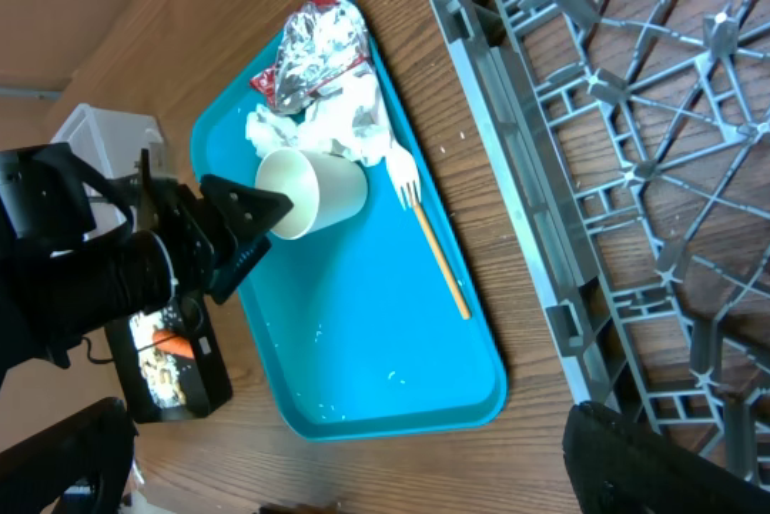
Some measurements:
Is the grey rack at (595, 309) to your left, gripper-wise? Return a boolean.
False
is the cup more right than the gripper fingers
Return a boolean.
False
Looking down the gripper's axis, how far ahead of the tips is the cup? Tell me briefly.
Around 28.8 cm forward.
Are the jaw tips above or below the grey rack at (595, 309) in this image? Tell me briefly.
The jaw tips appear below the grey rack at (595, 309) in the image.
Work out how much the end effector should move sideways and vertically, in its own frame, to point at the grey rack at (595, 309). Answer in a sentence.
Shift 16.0 cm right and 8.5 cm down.
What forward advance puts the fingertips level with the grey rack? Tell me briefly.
The grey rack: 18.7 cm.
